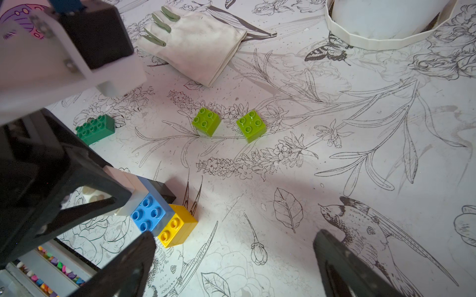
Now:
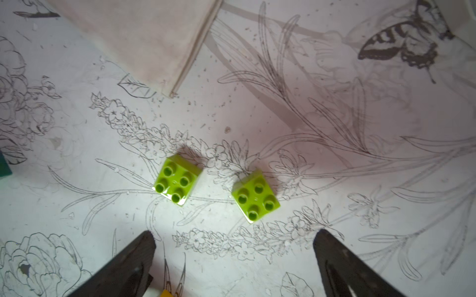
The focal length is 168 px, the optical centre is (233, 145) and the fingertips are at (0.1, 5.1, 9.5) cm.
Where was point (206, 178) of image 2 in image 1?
[222, 125]
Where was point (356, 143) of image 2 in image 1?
[312, 97]
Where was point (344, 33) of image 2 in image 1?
[295, 53]
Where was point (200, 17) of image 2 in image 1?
[226, 54]
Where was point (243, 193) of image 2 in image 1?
[242, 120]
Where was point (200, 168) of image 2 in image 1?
[219, 119]
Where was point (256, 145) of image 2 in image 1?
[253, 104]
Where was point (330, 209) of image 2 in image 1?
[303, 136]
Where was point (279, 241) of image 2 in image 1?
[270, 162]
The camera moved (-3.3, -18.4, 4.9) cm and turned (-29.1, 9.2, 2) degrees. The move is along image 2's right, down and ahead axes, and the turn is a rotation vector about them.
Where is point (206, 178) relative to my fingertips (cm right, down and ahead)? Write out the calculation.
In image 1: (222, 125)
Lens distortion: small
With the camera's turn undone = (222, 125) rotated by (29.1, -9.2, -2) degrees = (185, 22)
Disparity in y = 22 - 178 = -156 px
Pixels from centre = 22 - 145 = -123 px
Depth = (focal length * move down - pixels from centre * move ahead) / disparity = (168 * (-18.4) - (-123) * 4.9) / (-156) = (-3091.2 - (-602.7)) / (-156) = -2488.5 / (-156) = 16.0 cm
Right of the camera = (x - centre x) * depth / focal length = (206 - 233) * 16.0 / 168 = -2.6 cm
Down from the camera = (y - centre y) * depth / focal length = (178 - 145) * 16.0 / 168 = 3.1 cm
Offset = (right, down, depth) - fingertips = (-2.6, 3.1, 16.0) - (0.1, 5.1, 9.5) = (-2.7, -2.0, 6.5) cm
Would the fingertips close on that exact spot? no
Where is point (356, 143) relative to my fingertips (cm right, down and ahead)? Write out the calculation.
In image 1: (312, 97)
Lens distortion: small
With the camera's turn undone = (312, 97) rotated by (29.1, -9.2, -2) degrees = (298, -18)
Disparity in y = -18 - 143 = -161 px
Pixels from centre = -18 - 145 = -163 px
Depth = (focal length * move down - pixels from centre * move ahead) / disparity = (168 * (-18.4) - (-163) * 4.9) / (-161) = (-3091.2 - (-798.7)) / (-161) = -2292.5 / (-161) = 14.2 cm
Right of the camera = (x - centre x) * depth / focal length = (356 - 233) * 14.2 / 168 = 10.4 cm
Down from the camera = (y - centre y) * depth / focal length = (143 - 145) * 14.2 / 168 = -0.2 cm
Offset = (right, down, depth) - fingertips = (10.4, -0.2, 14.2) - (0.1, 5.1, 9.5) = (10.3, -5.3, 4.7) cm
Would the fingertips close on that exact spot? no
